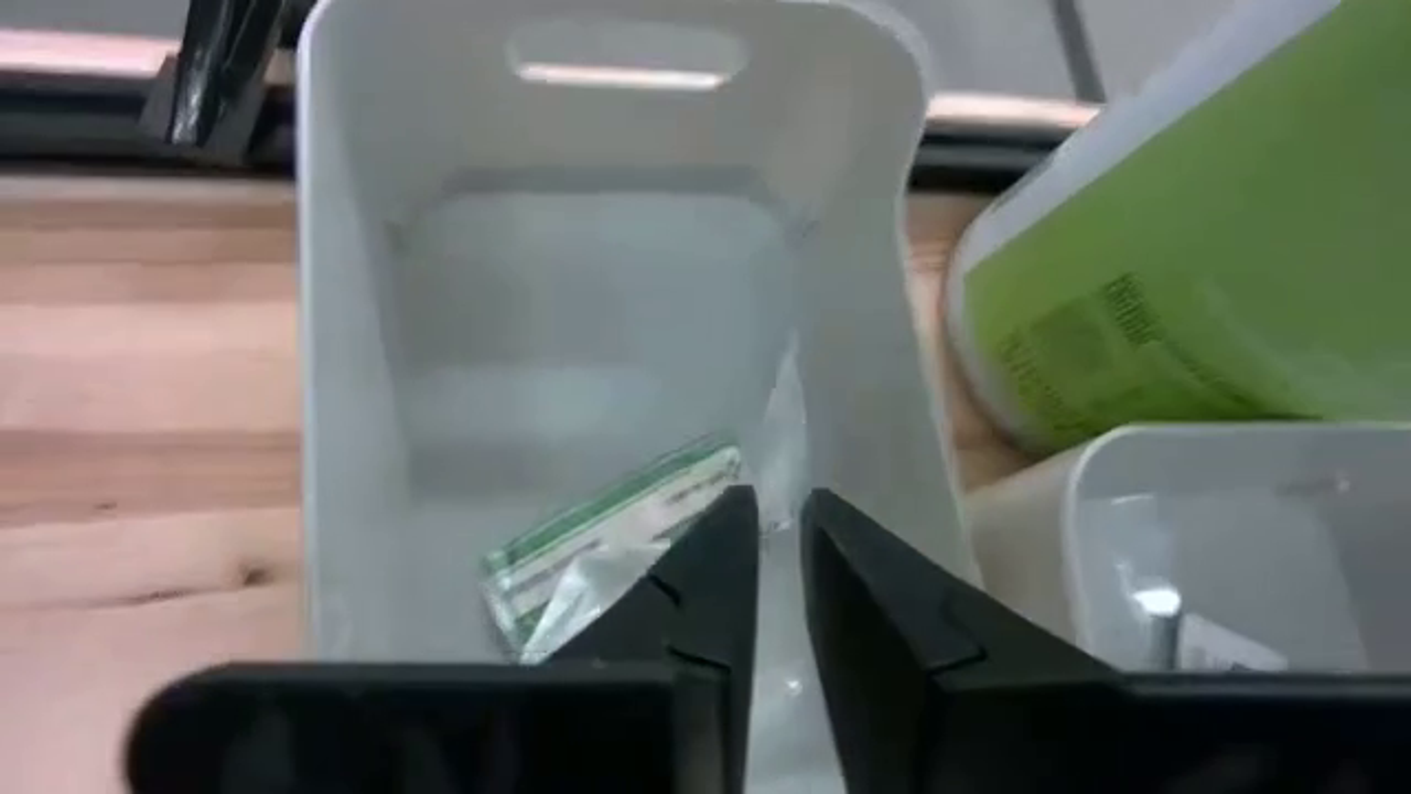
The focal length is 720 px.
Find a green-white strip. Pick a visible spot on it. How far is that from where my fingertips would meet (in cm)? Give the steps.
Where the fingertips would meet: at (776, 527), depth ≈ 11.0 cm
Green-white strip: at (625, 514), depth ≈ 20.2 cm
Forward = object depth − fingertip depth = 20.2 − 11.0 = 9.2 cm
Right of the fingertips ≈ -3.4 cm
Down from the fingertips ≈ 1.3 cm
Straight-line distance = √(forward² + right² + down²) = √(9.2² + (-3.4)² + 1.3²) = 9.9 cm
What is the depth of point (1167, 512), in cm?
24.9
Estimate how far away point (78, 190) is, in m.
0.19
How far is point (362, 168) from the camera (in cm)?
16.3
